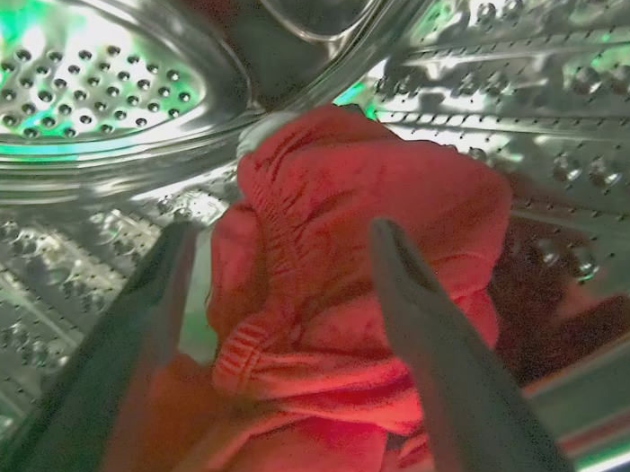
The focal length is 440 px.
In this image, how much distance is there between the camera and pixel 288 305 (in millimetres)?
172

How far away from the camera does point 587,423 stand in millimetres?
134

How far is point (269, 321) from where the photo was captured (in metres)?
0.17

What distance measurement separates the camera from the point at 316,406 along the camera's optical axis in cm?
14.9

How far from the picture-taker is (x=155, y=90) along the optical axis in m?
0.34

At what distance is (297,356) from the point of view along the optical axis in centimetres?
15.6

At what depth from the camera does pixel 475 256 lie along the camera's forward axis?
16.6cm

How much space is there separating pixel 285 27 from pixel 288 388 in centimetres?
28.9

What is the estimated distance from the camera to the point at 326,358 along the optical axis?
0.15 m

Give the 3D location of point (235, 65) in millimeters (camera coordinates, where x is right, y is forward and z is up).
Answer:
(-65, 353, 141)

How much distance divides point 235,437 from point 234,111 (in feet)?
0.95

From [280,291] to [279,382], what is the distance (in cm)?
3.6

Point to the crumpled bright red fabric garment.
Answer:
[349,191]

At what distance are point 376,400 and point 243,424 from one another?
0.04m

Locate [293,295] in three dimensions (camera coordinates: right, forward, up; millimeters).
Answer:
(-9, 174, -23)
